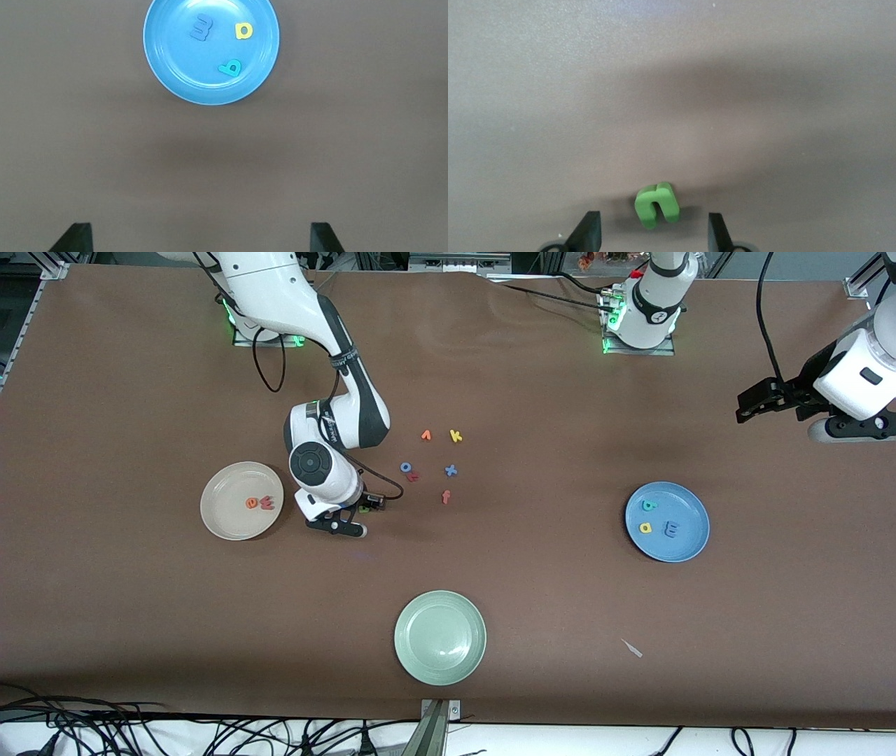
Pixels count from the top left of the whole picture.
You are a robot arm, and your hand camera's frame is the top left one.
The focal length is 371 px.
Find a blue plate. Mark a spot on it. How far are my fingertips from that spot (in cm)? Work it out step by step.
Where the fingertips would meet: at (202, 230), depth ≈ 16.4 cm
Blue plate: at (170, 63), depth ≈ 55.8 cm
Forward = object depth − fingertip depth = 55.8 − 16.4 = 39.4 cm
Right of the fingertips ≈ -7.4 cm
Down from the fingertips ≈ -10.4 cm
Distance = √(forward² + right² + down²) = √(39.4² + (-7.4)² + (-10.4)²) = 41.4 cm
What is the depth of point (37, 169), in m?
0.607
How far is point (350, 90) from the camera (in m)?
0.575
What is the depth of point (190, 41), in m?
0.555
